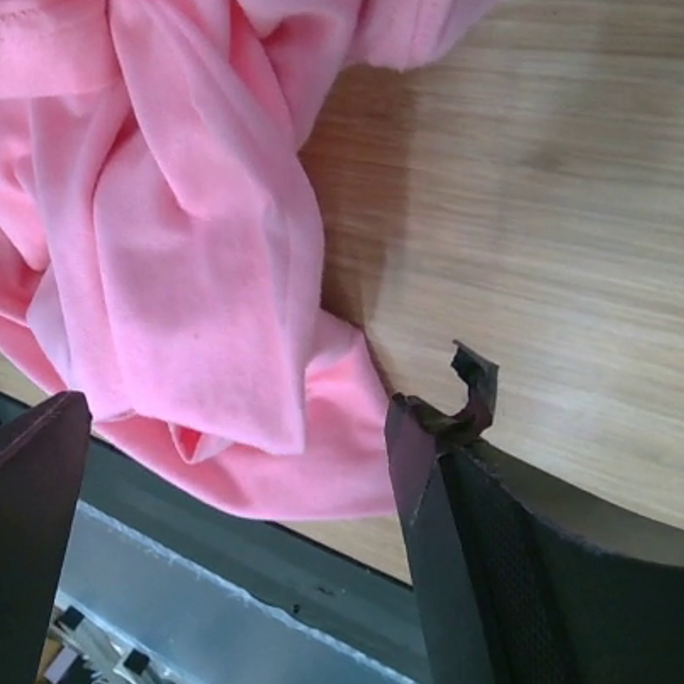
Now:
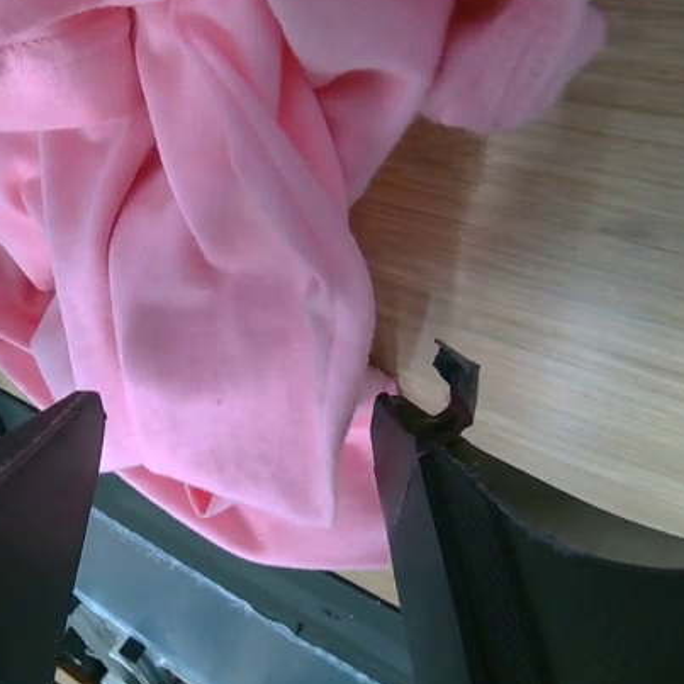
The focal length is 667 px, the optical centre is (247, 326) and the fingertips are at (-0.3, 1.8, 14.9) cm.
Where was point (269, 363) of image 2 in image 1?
[238, 296]
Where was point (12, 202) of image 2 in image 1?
[6, 179]
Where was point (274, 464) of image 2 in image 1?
[248, 394]
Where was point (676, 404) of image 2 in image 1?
[607, 323]
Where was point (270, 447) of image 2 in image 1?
[244, 378]
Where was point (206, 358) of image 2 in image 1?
[183, 296]
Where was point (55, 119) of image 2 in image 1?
[42, 86]
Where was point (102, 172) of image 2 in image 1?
[85, 139]
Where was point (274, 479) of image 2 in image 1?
[249, 409]
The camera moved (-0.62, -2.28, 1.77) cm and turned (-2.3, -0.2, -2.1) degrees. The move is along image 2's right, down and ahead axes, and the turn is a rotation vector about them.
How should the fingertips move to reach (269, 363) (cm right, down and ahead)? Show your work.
In image 1: (238, 296)
Lens distortion: small
Corrected for the turn = (238, 296) rotated by (2.3, 0.2, 2.1) degrees = (242, 269)
Disparity in y = 269 - 363 = -94 px
Pixels from centre = 269 - 326 = -57 px
Depth = (focal length * move down - pixels from centre * move ahead) / disparity = (667 * (-2.28) - (-57) * 1.77) / (-94) = (-1520.76 - (-100.89)) / (-94) = -1419.87 / (-94) = 15.1 cm
Right of the camera = (x - centre x) * depth / focal length = (269 - 247) * 15.1 / 667 = 0.5 cm
Down from the camera = (y - centre y) * depth / focal length = (363 - 326) * 15.1 / 667 = 0.8 cm
Offset = (right, down, depth) - fingertips = (0.5, 0.8, 15.1) - (-0.3, 1.8, 14.9) = (0.8, -1.0, 0.2) cm
Is that point where the fingertips would close? maybe
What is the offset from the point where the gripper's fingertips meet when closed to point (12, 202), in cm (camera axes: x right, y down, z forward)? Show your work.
In image 1: (6, 179)
Lens distortion: small
Corrected for the turn = (6, 179) rotated by (2.3, 0.2, 2.1) degrees = (12, 142)
Disparity in y = 142 - 202 = -60 px
Pixels from centre = 142 - 326 = -184 px
Depth = (focal length * move down - pixels from centre * move ahead) / disparity = (667 * (-2.28) - (-184) * 1.77) / (-60) = (-1520.76 - (-325.68)) / (-60) = -1195.08 / (-60) = 19.9 cm
Right of the camera = (x - centre x) * depth / focal length = (12 - 247) * 19.9 / 667 = -7.0 cm
Down from the camera = (y - centre y) * depth / focal length = (202 - 326) * 19.9 / 667 = -3.7 cm
Offset = (right, down, depth) - fingertips = (-7.0, -3.7, 19.9) - (-0.3, 1.8, 14.9) = (-6.7, -5.5, 5.0) cm
Is that point where the fingertips would close? no
